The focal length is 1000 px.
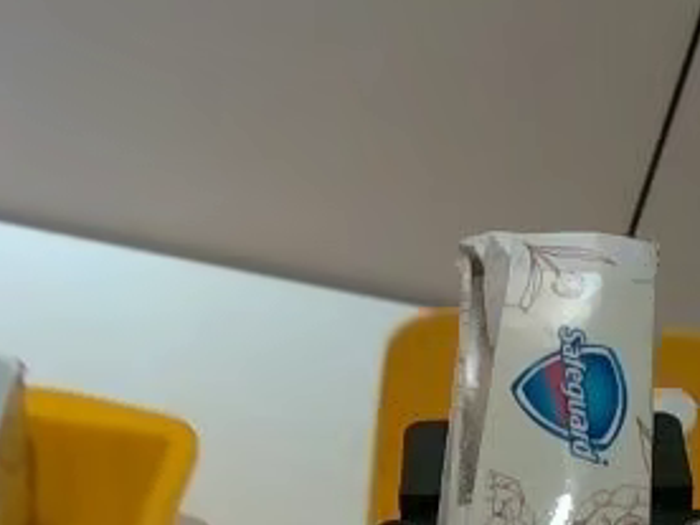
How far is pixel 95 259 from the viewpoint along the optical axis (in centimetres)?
56.1

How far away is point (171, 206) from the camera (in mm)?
575

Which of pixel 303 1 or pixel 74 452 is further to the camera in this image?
pixel 303 1

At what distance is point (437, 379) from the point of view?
1.303 ft

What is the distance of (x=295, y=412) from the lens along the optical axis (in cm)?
49.6

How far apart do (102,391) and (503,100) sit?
0.241 metres

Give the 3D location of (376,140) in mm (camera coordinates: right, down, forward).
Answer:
(15, -63, 529)

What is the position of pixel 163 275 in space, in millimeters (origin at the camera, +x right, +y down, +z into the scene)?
(-98, 7, 560)

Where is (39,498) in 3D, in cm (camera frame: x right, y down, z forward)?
(-12.3, 9.5, 41.7)

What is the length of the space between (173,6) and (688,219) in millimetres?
285

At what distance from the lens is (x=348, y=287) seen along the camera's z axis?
590 millimetres

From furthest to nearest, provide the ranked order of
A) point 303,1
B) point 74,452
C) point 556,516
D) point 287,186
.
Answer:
point 287,186
point 303,1
point 74,452
point 556,516

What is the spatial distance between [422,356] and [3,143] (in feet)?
0.964

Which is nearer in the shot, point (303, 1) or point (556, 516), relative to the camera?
point (556, 516)

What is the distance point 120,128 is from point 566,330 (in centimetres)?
44.1

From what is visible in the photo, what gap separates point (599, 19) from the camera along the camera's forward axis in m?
0.465

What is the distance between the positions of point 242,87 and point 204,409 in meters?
0.163

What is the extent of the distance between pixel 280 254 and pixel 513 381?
0.445m

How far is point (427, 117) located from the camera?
1.691ft

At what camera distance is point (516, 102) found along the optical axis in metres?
0.501

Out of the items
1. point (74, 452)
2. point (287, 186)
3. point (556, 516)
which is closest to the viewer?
point (556, 516)

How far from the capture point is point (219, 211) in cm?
57.2

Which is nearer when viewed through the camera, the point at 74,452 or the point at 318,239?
the point at 74,452
